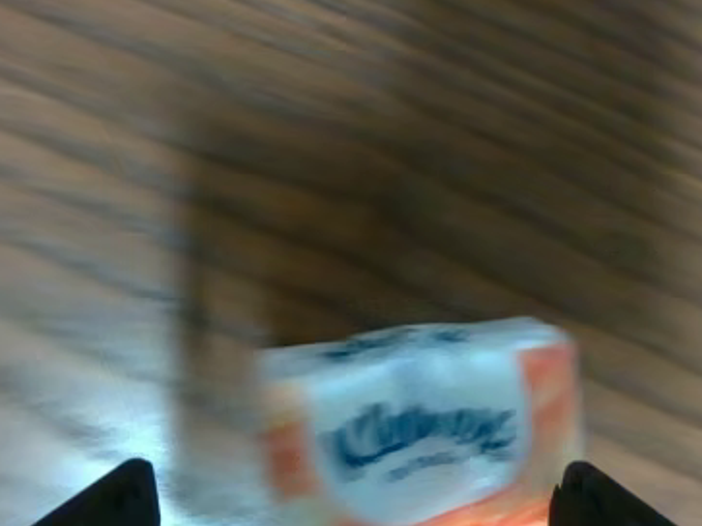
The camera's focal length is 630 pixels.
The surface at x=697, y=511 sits 0.132 meters from the camera.
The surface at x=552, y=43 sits 0.119 meters from the camera.
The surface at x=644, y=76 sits 0.121 meters from the camera.
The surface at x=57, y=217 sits 0.115 meters from the camera.
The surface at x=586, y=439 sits 0.128 meters from the camera.
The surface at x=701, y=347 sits 0.128 meters from the camera.
